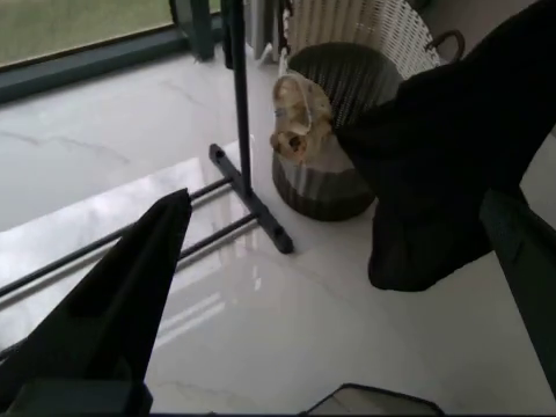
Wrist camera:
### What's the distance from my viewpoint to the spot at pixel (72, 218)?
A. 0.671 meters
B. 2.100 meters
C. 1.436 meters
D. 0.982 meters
D.

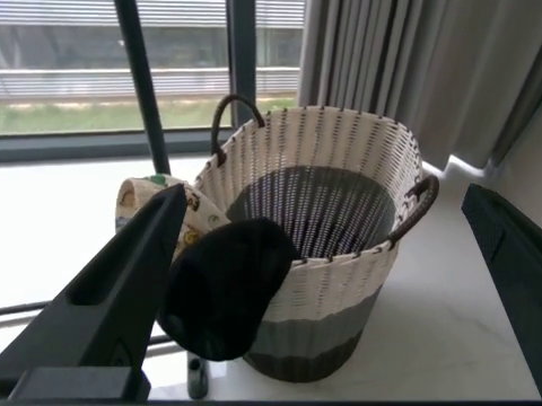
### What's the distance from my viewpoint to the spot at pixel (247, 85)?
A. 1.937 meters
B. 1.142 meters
B.

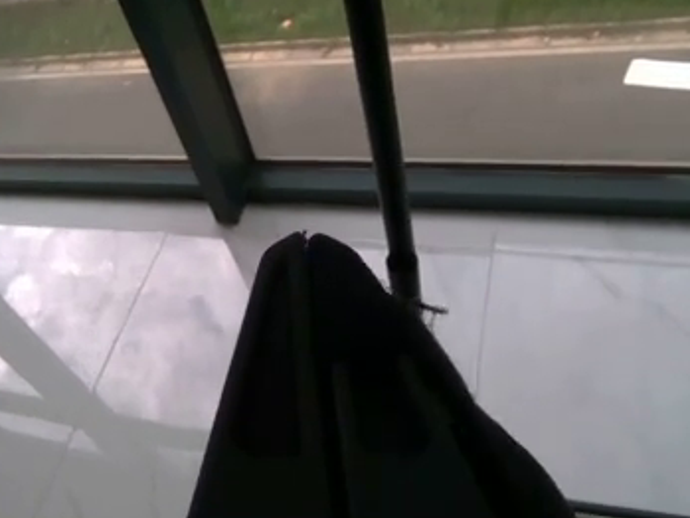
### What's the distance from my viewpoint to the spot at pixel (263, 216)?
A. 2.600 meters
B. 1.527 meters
B.

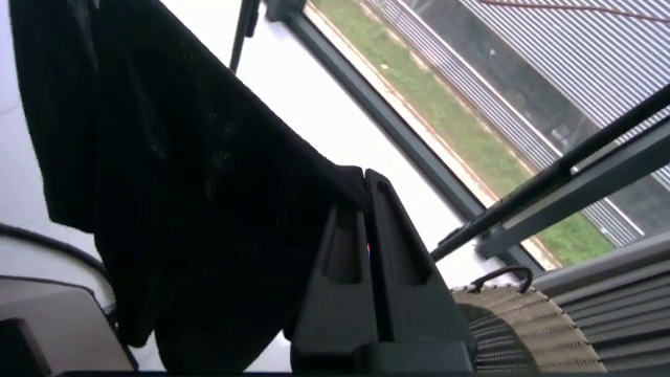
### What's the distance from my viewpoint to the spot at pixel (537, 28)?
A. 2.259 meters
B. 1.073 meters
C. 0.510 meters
B.

